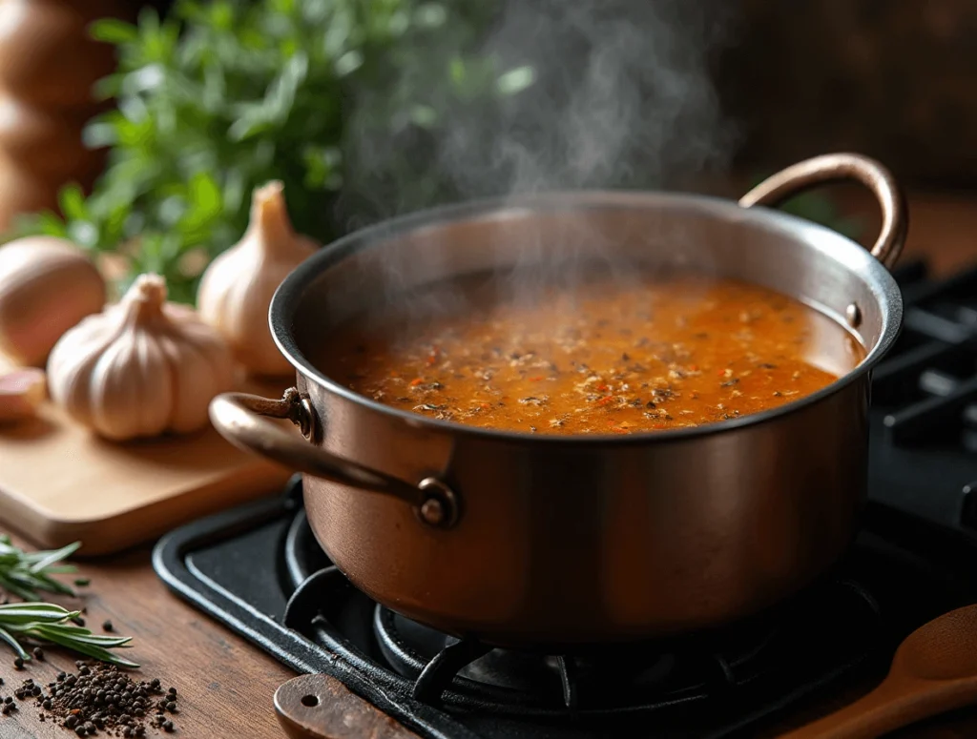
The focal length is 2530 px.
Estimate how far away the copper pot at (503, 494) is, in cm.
68.3
